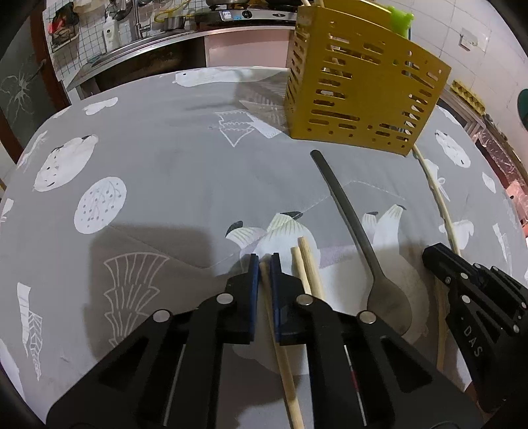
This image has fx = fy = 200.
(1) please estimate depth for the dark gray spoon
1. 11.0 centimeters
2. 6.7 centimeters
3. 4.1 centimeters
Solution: 1. 11.0 centimeters
